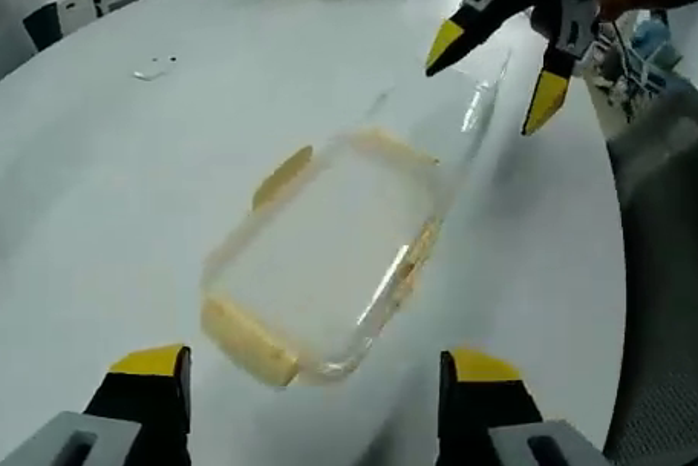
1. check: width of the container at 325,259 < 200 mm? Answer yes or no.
yes
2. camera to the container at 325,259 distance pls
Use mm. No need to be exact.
204 mm
